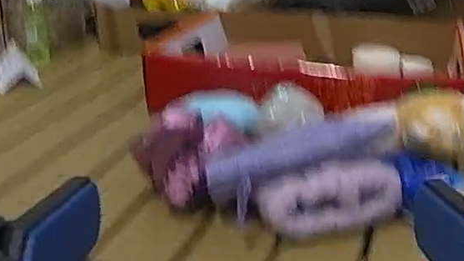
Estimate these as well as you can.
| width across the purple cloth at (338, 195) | 48mm |
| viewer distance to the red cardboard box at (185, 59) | 612mm |
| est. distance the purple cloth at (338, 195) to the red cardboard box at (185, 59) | 252mm |
